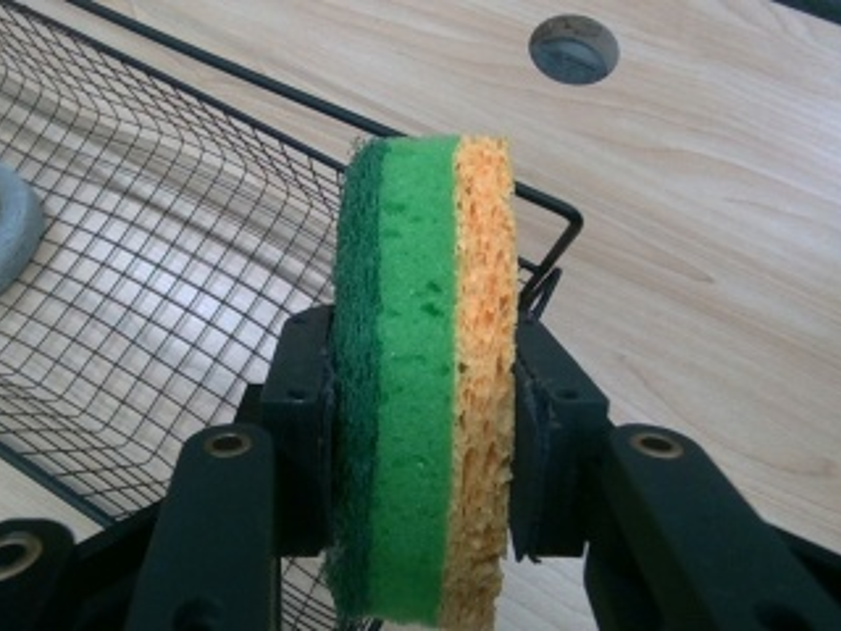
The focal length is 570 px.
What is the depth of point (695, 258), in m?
0.28
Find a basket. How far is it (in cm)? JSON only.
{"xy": [106, 361], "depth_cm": 27.2}
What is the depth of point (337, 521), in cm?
8.6
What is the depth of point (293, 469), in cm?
7.9
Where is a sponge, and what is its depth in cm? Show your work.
Location: (427, 264)
Edges: (340, 380), (511, 383)
Apparent size = sqrt((511 - 340)^2 + (383 - 380)^2) = 171 px
Real size ≈ 2.5 cm
Depth = focal length * real size / apparent size = 570 * 2.5 / 171 = 8.3 cm
